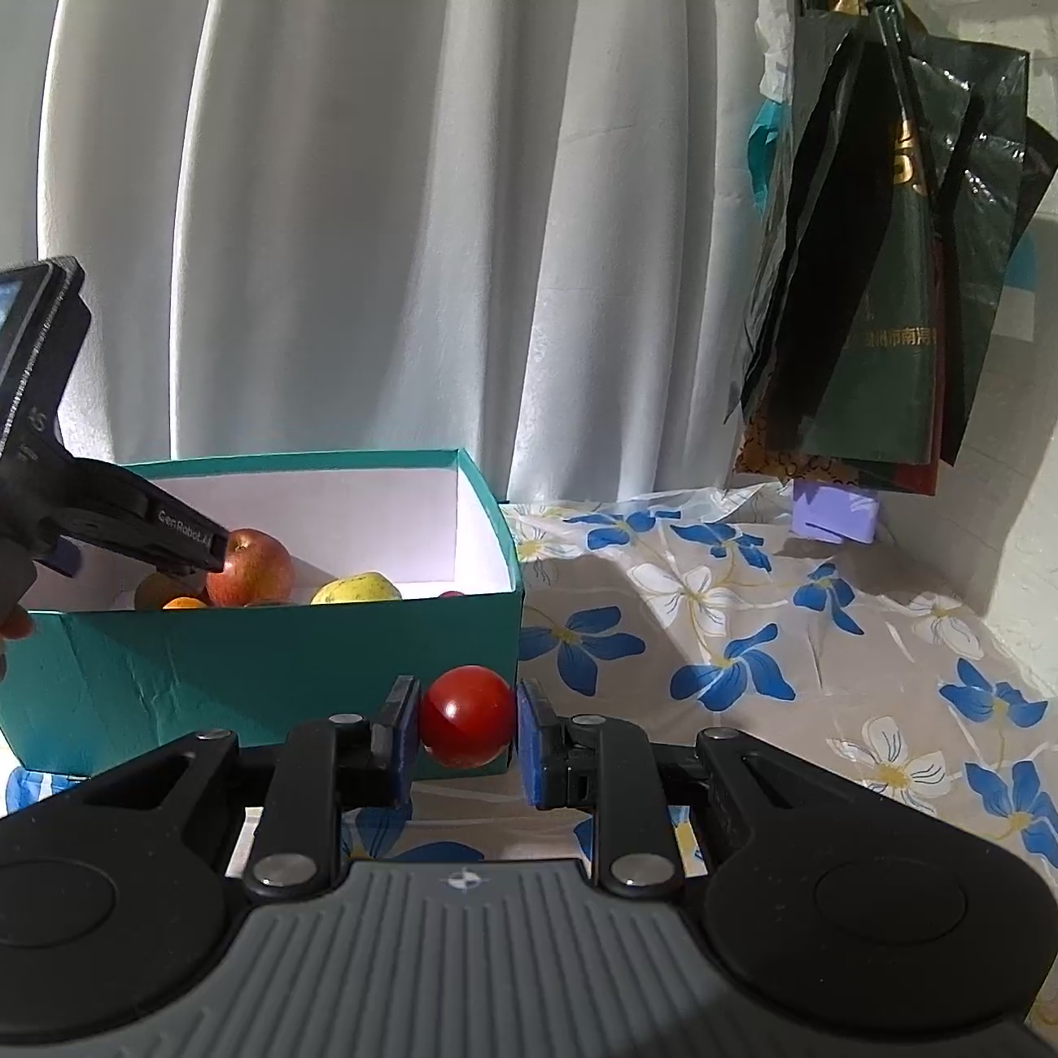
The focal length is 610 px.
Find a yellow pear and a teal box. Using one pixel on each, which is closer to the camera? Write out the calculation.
Yellow pear: at (344, 585), depth: about 35.5 cm
Teal box: at (105, 681), depth: about 24.2 cm
Comparison: 24.2 < 35.5
Answer: teal box
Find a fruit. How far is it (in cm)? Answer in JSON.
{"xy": [466, 706], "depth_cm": 12.2}
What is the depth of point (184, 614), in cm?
23.2
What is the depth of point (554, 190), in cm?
48.2
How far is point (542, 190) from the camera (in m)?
0.486
